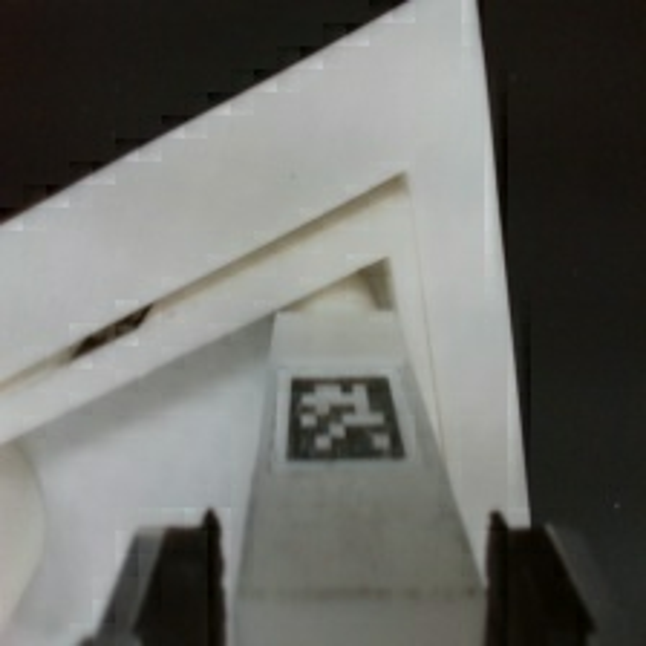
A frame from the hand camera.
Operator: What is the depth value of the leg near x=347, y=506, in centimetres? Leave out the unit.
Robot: 7
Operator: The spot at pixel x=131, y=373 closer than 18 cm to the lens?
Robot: Yes
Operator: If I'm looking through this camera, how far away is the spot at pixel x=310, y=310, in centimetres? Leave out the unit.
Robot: 12
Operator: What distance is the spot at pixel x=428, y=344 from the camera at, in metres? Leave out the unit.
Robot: 0.12
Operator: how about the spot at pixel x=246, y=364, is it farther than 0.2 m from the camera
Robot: No
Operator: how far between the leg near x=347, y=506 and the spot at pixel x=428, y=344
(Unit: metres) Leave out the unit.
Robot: 0.05
